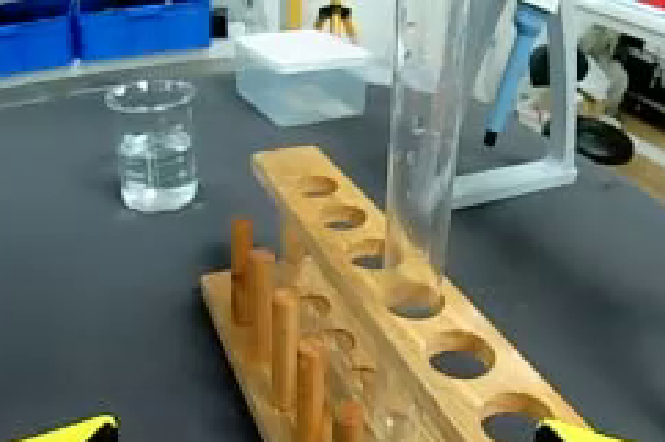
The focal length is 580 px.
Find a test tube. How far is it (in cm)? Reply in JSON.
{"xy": [432, 75], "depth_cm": 15.5}
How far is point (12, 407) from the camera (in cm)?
24.4
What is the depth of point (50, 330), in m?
0.296
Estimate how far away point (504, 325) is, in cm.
31.4
